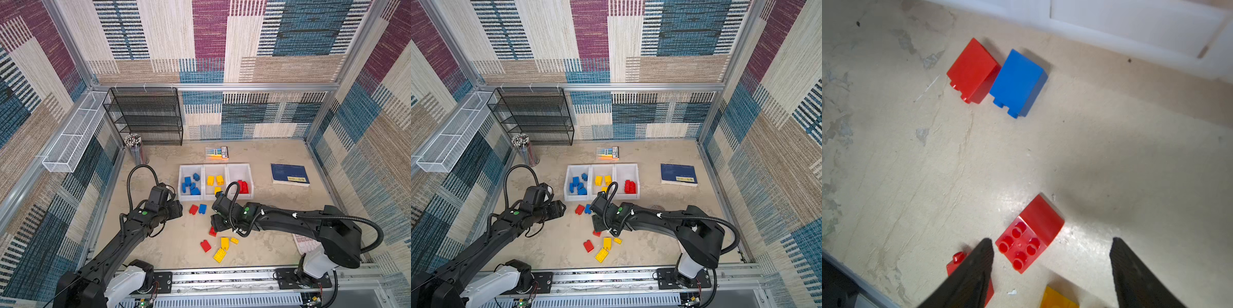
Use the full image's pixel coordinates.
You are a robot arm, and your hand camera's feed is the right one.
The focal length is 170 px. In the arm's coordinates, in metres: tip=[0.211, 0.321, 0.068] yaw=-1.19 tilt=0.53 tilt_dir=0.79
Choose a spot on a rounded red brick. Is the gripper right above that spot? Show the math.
Rounded red brick: at (1029, 234)
Where the gripper would land: (1065, 215)
Error right in the picture ≈ -0.026 m
Error up in the picture ≈ -0.010 m
Picture right, in the arm's axes = (cos(yaw), sin(yaw)) = (cos(-1.19), sin(-1.19)) = (0.372, -0.928)
Picture up, in the arm's axes = (-sin(yaw), cos(yaw)) = (0.928, 0.372)
Move = error right × picture right + error up × picture up = -0.026 × (0.372, -0.928) + (-0.010) × (0.928, 0.372) = (-0.019, 0.020) m
New position = tip + move = (0.211, 0.321) + (-0.019, 0.020) = (0.192, 0.341) m
Length of the move = √((-0.019)² + 0.020²) = 0.028 m
Lined up (within 0.02 m)? 0.028 ≥ 0.02, so no
